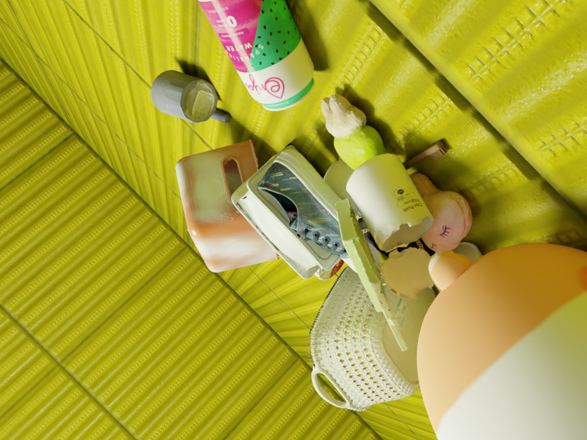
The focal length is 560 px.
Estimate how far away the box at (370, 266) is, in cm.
71.8
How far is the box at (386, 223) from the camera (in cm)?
67.6
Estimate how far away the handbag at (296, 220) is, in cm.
93.8
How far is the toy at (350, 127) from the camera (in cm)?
72.6
